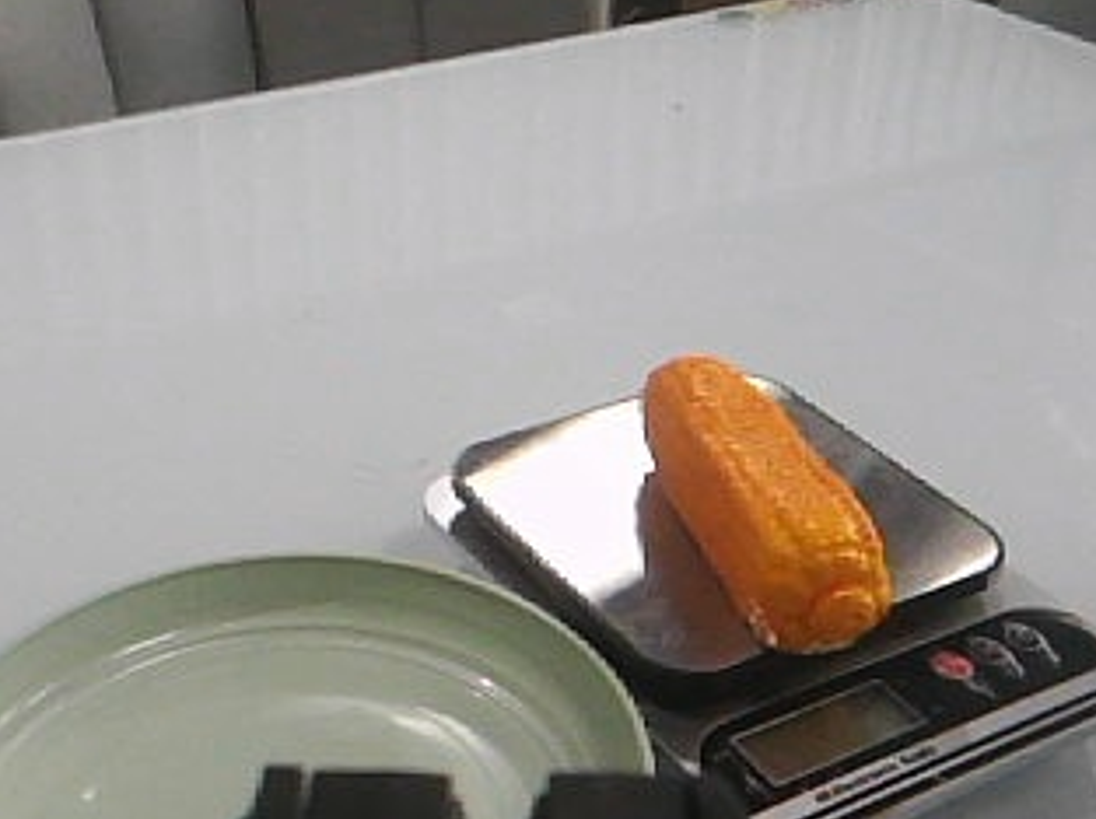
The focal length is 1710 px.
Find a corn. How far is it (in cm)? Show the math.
Pixel: (786, 533)
Endpoints: (698, 540), (825, 460)
Span in the image = √((825 - 698)² + (540 - 460)²) = 150 px
Actual span ≈ 4.3 cm
Depth = focal length × actual span / span in the image = 1710 × 4.3 / 150 = 49.0 cm
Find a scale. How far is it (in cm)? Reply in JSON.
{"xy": [838, 743], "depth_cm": 47.5}
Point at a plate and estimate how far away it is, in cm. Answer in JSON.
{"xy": [78, 789], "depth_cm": 47.8}
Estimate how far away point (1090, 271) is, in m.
0.799
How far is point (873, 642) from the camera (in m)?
0.514
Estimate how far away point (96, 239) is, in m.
0.822
